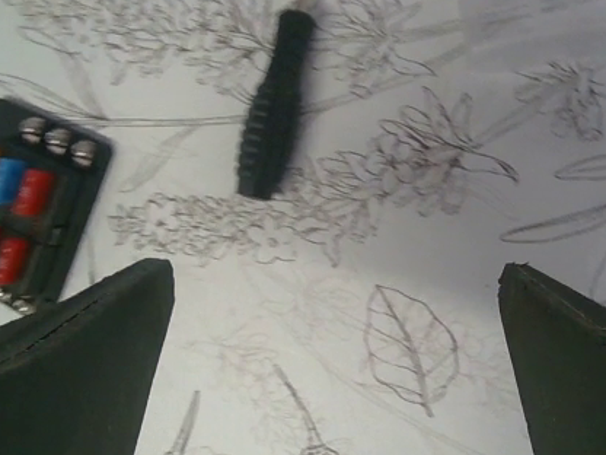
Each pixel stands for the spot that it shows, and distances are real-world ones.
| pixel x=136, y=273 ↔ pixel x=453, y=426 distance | 13.5 cm. |
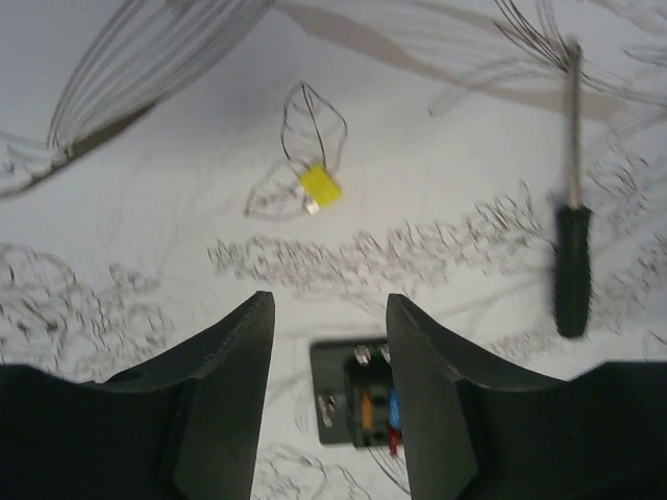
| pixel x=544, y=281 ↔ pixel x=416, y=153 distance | 10.4 cm. |
